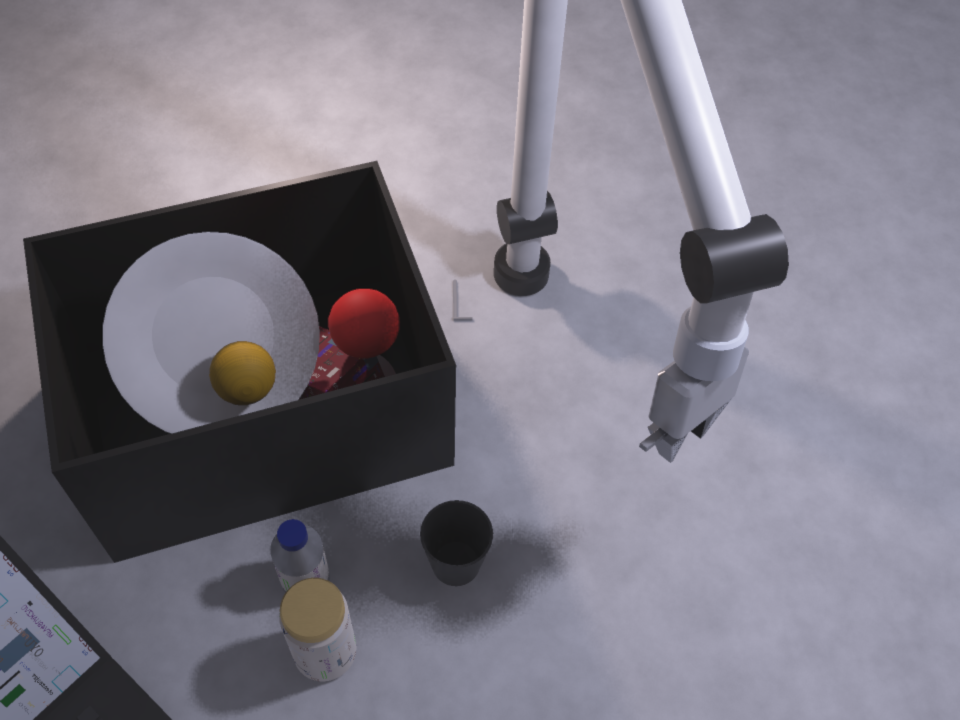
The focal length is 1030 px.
(1) Determine whether the cup at column 456, row 540 is positioned at a distance of less than 30 inches from the camera. (yes/no)
Solution: no
(2) How far are the plate at column 201, row 318 and the cup at column 456, row 540 from each other? Tell me briefly.
Solution: Looks like 14.8 inches.
(3) How far back from the lens is the bottle at column 298, row 554? Tell me briefly.
Solution: Somewhere near 41.3 inches.
(4) Tell me the distance from the viewpoint to the jar at column 318, row 629. Tell me briefly.
Solution: Maybe 38.4 inches.
(5) Tell me the distance from the camera to the spot at column 300, row 471. Tell me briefly.
Solution: Looks like 44.1 inches.
(6) Would you say the spot at column 335, row 228 is behind the spot at column 135, row 400, depth-wise, from the camera's view? (yes/no)
Solution: yes
